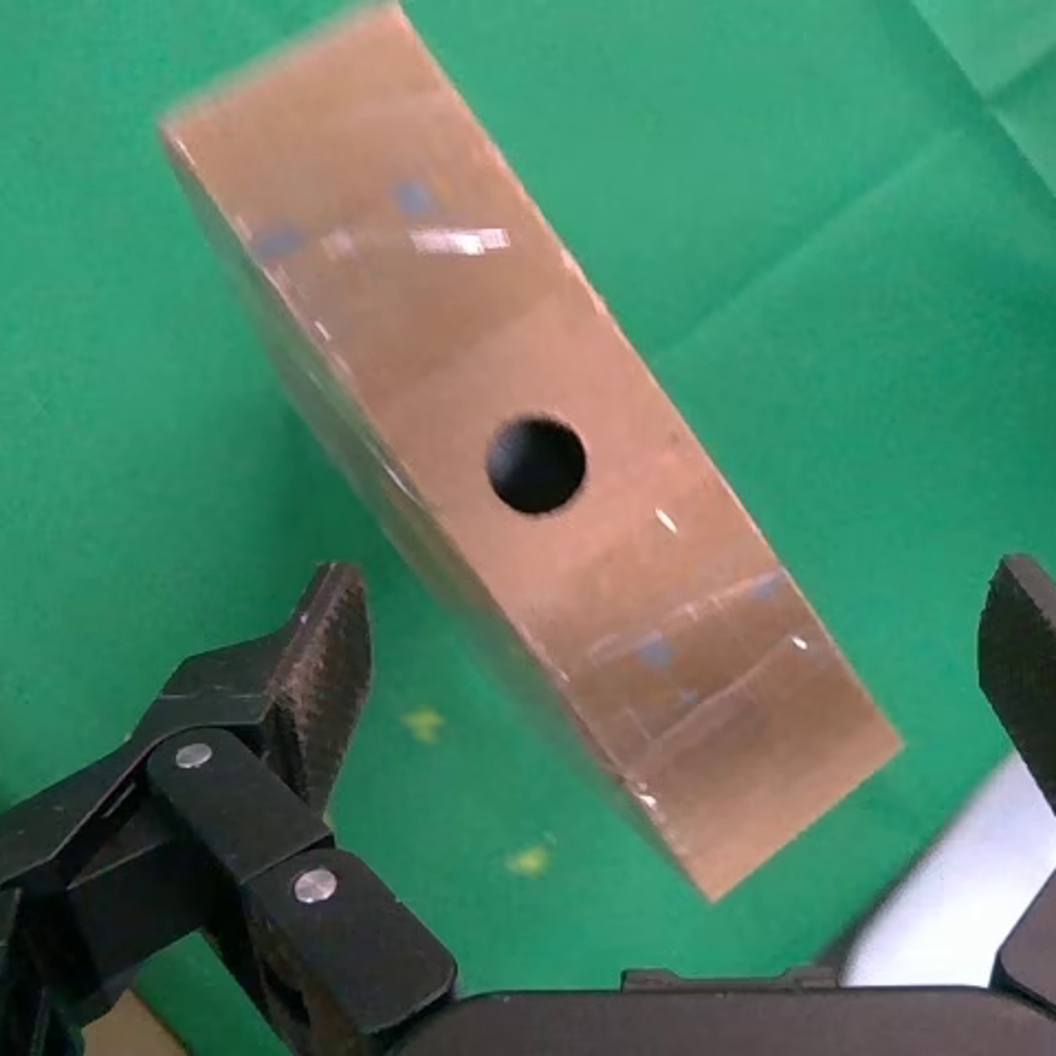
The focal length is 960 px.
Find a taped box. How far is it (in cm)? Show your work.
Pixel: (489, 412)
Edges: (254, 69), (784, 842)
Size in pixels = sqrt((784 - 254)^2 + (842 - 69)^2) = 937 px
Actual size: about 17.9 cm
Depth = focal length * actual size / size in pixels = 960 * 17.9 / 937 = 18.3 cm
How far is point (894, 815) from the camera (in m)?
0.48
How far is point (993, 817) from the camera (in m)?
0.49
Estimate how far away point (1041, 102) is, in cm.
50.2
